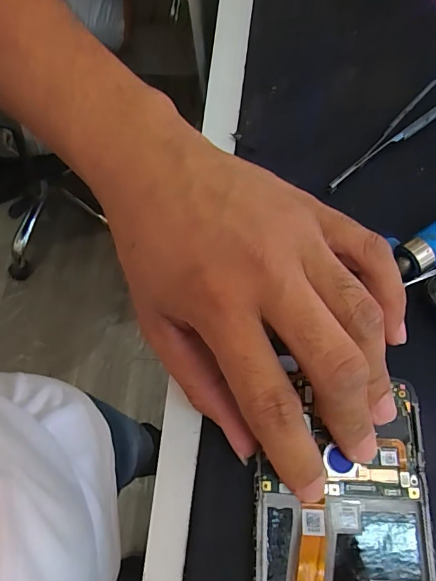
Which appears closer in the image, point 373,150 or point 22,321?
point 373,150

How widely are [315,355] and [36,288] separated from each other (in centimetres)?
138.4

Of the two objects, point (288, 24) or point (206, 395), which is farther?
point (288, 24)

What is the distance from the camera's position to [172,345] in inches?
7.17

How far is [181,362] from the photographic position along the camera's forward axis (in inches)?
7.17

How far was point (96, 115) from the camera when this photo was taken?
19.3 centimetres

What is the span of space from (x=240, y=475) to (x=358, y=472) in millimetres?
50

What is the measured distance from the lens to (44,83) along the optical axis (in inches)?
7.50

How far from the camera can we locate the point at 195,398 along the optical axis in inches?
7.08

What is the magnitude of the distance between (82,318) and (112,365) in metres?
0.179

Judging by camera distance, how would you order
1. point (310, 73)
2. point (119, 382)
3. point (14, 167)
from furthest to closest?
point (119, 382) > point (14, 167) > point (310, 73)

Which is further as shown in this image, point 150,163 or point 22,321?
point 22,321

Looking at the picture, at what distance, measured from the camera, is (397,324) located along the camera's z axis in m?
0.177

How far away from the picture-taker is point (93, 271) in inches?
53.04

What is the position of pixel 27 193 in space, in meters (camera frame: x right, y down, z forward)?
(-0.477, -0.244, 1.098)

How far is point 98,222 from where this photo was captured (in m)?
1.357

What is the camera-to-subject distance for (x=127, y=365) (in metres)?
1.262

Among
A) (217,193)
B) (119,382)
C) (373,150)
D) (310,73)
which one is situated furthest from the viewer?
(119,382)

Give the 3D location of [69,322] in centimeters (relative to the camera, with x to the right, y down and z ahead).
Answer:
(-44.9, 9.6, 133.1)

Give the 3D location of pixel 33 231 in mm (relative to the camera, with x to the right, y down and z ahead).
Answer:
(-598, -192, 1426)

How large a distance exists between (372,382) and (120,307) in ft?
3.920

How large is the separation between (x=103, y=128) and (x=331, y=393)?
149 mm

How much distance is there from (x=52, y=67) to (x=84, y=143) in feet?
0.109
